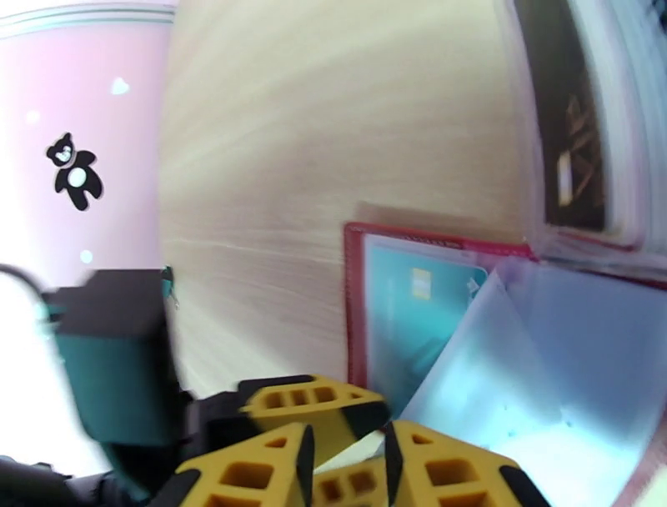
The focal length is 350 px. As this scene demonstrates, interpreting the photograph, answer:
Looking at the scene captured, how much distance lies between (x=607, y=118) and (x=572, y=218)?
0.115 feet

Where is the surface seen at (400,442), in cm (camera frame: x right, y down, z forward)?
(1.3, 4.3, 7.6)

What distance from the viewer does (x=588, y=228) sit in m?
0.087

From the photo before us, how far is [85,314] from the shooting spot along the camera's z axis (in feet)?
0.238

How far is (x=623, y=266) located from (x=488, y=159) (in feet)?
0.195

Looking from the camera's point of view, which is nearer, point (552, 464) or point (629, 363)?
point (629, 363)

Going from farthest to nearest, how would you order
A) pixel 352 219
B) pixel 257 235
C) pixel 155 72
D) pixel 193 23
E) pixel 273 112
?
pixel 155 72, pixel 193 23, pixel 257 235, pixel 273 112, pixel 352 219

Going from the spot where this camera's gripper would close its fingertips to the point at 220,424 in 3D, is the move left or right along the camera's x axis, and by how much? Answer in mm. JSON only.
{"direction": "left", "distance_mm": 56}

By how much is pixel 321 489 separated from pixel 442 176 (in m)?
0.123

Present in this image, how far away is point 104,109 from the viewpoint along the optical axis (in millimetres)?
447

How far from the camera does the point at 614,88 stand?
7.0cm

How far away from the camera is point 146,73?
0.476m

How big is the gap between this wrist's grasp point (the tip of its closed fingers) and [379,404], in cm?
6.6

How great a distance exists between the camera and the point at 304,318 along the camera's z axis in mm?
207

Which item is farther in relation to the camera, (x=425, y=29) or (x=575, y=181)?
(x=425, y=29)

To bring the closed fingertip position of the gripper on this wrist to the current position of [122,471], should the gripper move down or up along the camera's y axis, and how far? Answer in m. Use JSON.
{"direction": "down", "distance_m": 0.027}

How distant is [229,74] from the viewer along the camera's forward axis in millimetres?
257

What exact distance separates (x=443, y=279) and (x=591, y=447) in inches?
3.57

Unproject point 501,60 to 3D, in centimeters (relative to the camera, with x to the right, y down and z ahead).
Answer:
(5.5, -7.1, 9.8)

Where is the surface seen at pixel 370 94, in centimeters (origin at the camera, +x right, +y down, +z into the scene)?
(1.2, -7.6, 14.7)

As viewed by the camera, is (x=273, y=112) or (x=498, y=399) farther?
(x=273, y=112)

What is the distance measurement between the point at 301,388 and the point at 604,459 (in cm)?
13.7

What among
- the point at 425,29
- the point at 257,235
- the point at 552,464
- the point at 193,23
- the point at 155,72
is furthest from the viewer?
the point at 155,72

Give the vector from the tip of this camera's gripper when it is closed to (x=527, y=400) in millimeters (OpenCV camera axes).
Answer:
(63, 1, 15)

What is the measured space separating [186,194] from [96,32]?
0.437m

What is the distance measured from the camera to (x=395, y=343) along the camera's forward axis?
0.510 feet

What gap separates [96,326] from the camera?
0.229ft
